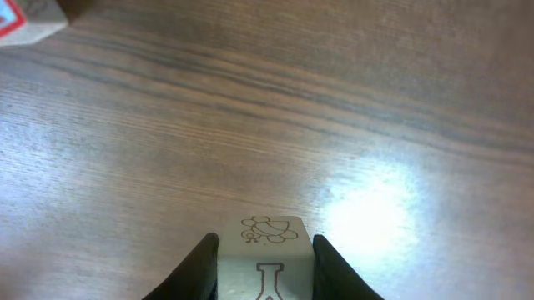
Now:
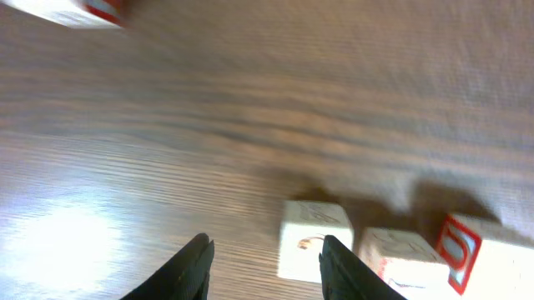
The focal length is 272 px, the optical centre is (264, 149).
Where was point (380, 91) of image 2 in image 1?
[192, 40]
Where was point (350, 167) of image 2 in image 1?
[172, 103]
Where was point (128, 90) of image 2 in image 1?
out of view
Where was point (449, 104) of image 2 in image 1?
[248, 56]
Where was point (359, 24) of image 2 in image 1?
out of view
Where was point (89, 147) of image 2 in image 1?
out of view
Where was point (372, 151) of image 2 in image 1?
[189, 91]
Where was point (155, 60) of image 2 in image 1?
out of view
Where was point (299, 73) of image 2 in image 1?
[121, 18]
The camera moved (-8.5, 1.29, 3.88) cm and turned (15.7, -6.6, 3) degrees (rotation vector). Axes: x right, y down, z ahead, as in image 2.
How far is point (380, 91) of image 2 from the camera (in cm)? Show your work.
Same point in image 1: (192, 40)
Lens distortion: small
Without the rotation = (192, 40) rotated by (-15.7, 6.6, -3) degrees = (225, 124)
Disparity in x = 225 - 380 = -155 px
Pixels from centre = 225 - 264 = -39 px
Depth = (focal length * move right - pixels from centre * move ahead) / disparity = (272 * (-8.5) - (-39) * 3.88) / (-155) = (-2312 - (-151.32)) / (-155) = -2160.68 / (-155) = 13.9 cm
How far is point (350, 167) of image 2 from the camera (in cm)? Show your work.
Same point in image 1: (172, 103)
Lens distortion: small
Without the rotation = (172, 103) rotated by (-15.7, 6.6, -3) degrees = (206, 182)
Disparity in x = 206 - 350 = -144 px
Pixels from centre = 206 - 264 = -58 px
Depth = (focal length * move right - pixels from centre * move ahead) / disparity = (272 * (-8.5) - (-58) * 3.88) / (-144) = (-2312 - (-225.04)) / (-144) = -2086.96 / (-144) = 14.5 cm
